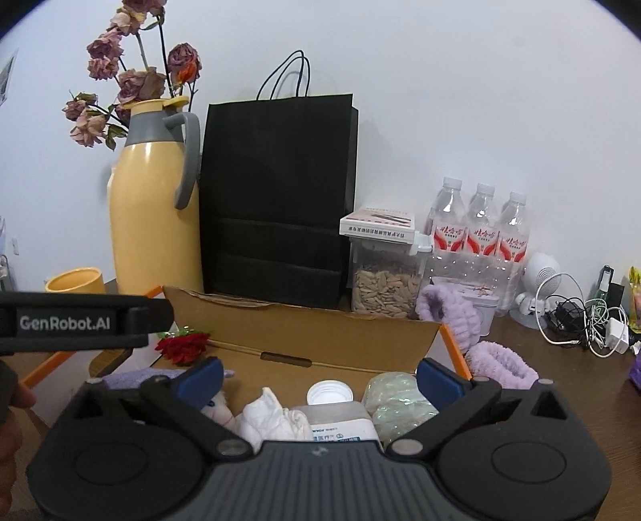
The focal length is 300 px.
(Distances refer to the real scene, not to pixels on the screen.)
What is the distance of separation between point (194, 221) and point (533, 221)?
0.587 meters

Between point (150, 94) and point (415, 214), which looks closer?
point (150, 94)

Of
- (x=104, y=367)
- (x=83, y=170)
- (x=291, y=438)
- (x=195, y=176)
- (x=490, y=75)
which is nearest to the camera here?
(x=291, y=438)

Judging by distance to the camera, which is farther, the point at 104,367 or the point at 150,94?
the point at 150,94

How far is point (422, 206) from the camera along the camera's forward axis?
49.9 centimetres

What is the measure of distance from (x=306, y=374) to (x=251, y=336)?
0.077 m

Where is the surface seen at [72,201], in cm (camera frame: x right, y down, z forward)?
(-81.0, -28.7, 68.6)

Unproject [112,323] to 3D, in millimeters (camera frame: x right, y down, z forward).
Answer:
(-87, 14, 103)

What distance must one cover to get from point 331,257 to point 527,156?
0.417m

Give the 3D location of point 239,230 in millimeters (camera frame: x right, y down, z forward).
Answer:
(-134, -97, 472)

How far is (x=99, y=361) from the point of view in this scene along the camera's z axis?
0.724 feet

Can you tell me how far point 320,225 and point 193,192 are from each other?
0.622 ft

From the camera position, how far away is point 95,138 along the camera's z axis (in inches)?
14.73

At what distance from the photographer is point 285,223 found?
450mm

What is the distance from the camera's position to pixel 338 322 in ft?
1.005

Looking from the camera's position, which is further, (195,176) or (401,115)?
(401,115)

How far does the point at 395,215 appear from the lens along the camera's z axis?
17.70 inches

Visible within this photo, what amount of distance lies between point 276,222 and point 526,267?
0.449m

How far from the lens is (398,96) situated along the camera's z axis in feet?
1.430

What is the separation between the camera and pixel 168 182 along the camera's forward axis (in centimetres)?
33.1

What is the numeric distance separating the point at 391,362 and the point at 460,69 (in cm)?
51.3

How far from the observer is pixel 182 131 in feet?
1.144

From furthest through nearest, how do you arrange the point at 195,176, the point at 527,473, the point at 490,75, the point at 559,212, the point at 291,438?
1. the point at 559,212
2. the point at 490,75
3. the point at 195,176
4. the point at 291,438
5. the point at 527,473
